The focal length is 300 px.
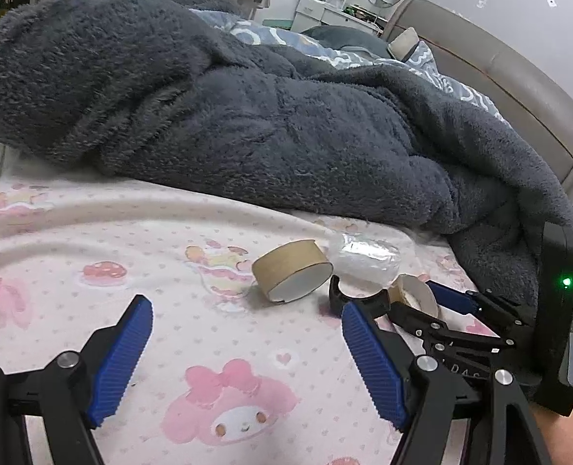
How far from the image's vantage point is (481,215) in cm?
34.0

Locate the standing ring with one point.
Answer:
[292, 272]

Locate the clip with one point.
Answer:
[358, 301]

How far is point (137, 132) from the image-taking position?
0.622ft

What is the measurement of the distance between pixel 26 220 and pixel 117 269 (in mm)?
80

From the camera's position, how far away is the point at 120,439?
104 millimetres

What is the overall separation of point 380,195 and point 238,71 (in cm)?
19.0

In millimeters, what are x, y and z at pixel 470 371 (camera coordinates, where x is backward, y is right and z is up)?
(-143, 115, -83)

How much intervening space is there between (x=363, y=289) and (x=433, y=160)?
25.8cm

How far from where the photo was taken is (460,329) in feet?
0.863

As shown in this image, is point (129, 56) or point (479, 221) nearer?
point (129, 56)

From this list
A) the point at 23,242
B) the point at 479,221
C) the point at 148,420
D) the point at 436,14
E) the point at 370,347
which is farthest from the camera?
the point at 436,14

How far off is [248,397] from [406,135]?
374 millimetres

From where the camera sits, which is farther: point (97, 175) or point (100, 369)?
point (97, 175)

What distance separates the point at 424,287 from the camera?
24.6 centimetres

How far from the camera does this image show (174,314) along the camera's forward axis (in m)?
0.163

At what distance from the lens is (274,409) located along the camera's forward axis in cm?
14.6

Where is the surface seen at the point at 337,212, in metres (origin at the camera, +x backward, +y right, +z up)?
(-0.297, 0.051, 0.020)

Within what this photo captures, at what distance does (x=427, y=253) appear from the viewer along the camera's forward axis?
1.111 feet
